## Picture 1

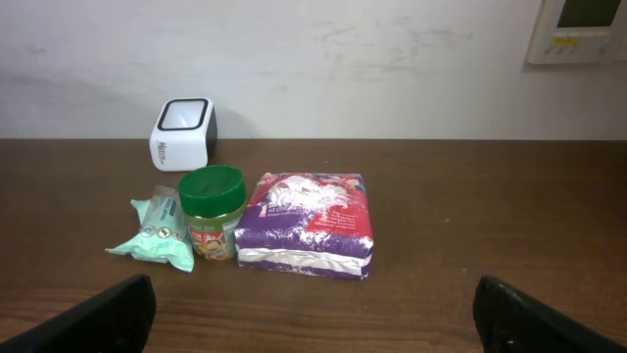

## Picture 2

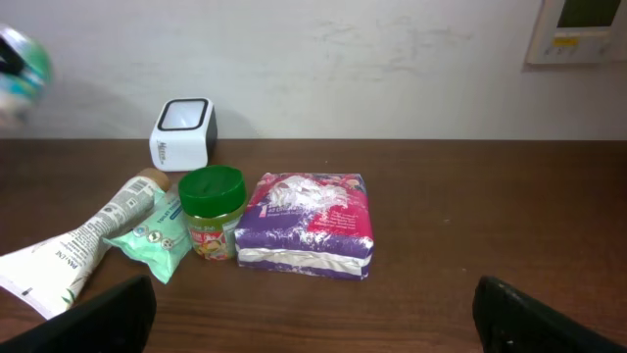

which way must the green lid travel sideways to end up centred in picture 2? right
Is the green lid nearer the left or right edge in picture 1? left
